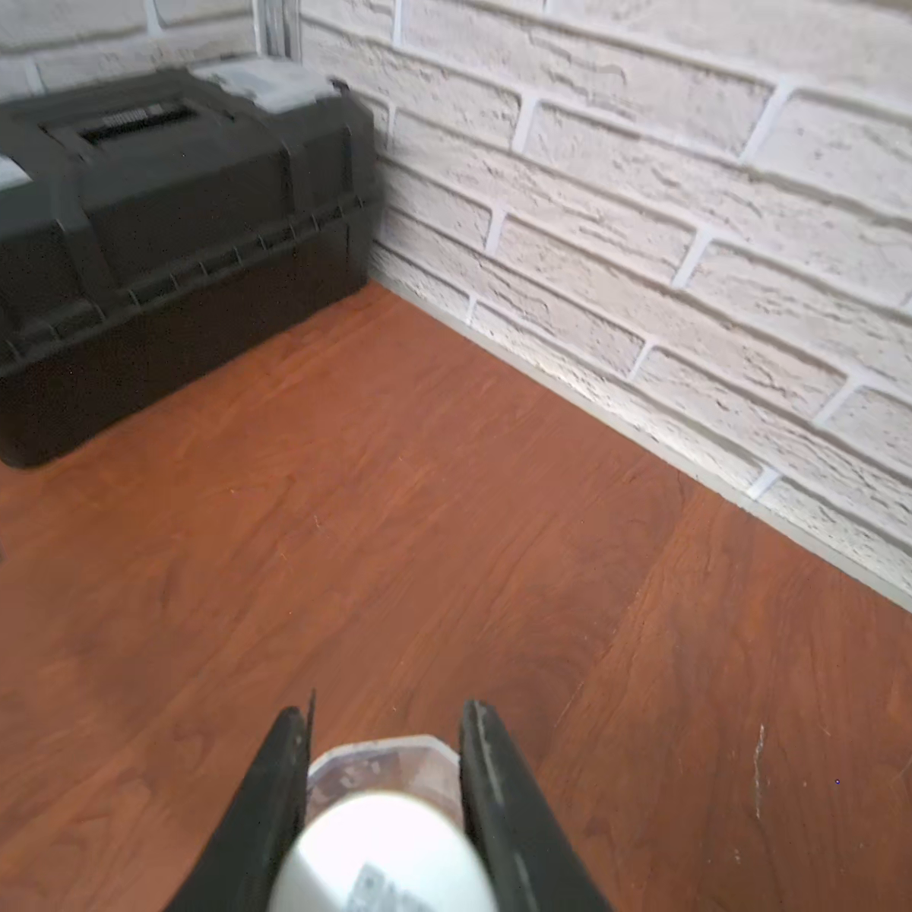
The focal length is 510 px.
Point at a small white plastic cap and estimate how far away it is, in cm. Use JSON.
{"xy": [381, 856], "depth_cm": 6.8}
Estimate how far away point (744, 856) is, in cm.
28.2
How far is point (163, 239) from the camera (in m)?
0.376
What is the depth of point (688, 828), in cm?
28.8
